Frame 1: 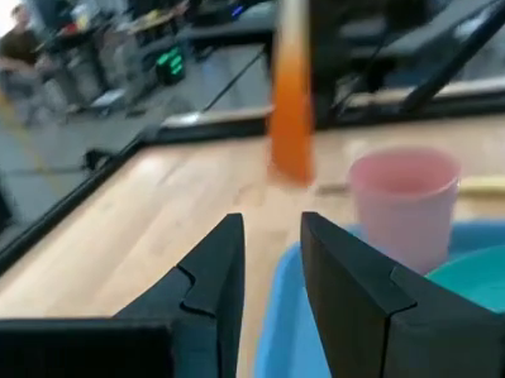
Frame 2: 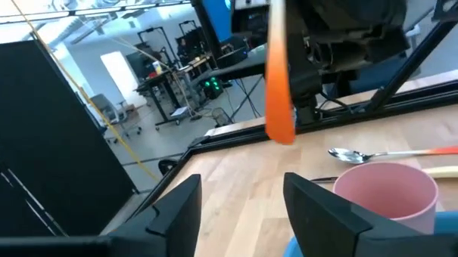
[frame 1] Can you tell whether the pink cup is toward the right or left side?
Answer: right
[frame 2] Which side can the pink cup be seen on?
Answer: right
